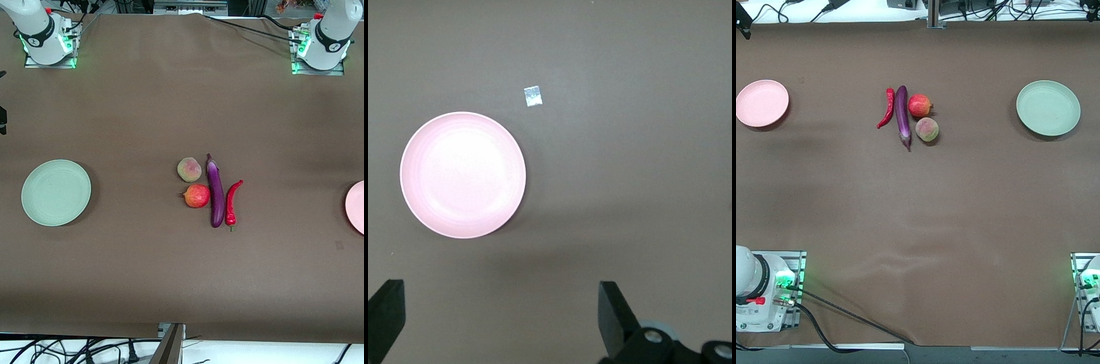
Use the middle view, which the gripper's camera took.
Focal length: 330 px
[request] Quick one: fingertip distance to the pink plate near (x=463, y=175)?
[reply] 375 millimeters
